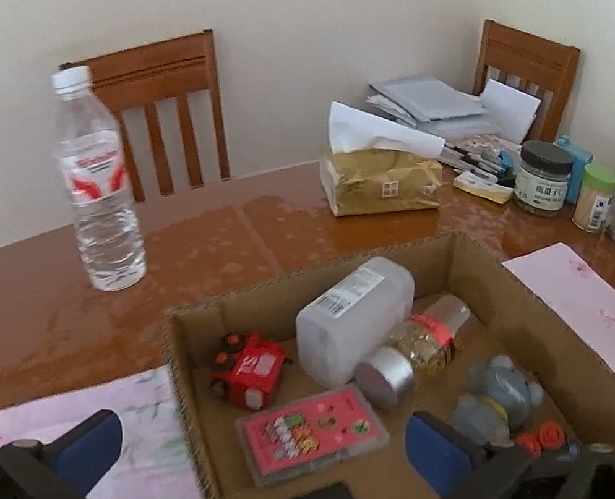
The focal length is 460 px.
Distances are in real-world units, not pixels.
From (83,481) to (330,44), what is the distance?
4.344ft

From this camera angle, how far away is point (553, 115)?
3.834 feet

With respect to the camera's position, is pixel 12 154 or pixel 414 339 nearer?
pixel 414 339

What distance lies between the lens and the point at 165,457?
0.920ft

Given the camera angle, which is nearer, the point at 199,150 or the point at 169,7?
the point at 169,7

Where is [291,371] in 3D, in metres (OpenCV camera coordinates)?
(-0.012, 0.089, 0.329)

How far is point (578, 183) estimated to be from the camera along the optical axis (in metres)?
0.53

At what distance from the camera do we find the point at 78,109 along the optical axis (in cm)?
34.7

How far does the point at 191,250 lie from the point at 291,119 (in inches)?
36.01

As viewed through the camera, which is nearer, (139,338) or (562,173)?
(139,338)

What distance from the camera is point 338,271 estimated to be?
0.34m

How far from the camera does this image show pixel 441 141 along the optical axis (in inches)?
18.56

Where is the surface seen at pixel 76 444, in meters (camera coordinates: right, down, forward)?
(-0.058, 0.049, 0.098)

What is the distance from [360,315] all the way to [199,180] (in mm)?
991

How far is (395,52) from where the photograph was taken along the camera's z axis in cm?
134.0

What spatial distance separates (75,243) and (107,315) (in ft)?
0.51

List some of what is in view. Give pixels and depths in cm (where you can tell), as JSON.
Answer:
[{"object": "tissue box", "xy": [384, 179], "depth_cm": 51.2}, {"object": "pink refill case", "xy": [314, 437], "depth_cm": 26.7}, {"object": "red toy car", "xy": [249, 369], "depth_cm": 29.4}, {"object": "wooden table", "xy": [22, 312], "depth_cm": 40.8}, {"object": "water bottle", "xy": [99, 182]}, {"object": "white bottle", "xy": [353, 318], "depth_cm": 29.3}]

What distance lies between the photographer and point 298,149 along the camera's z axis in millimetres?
1376
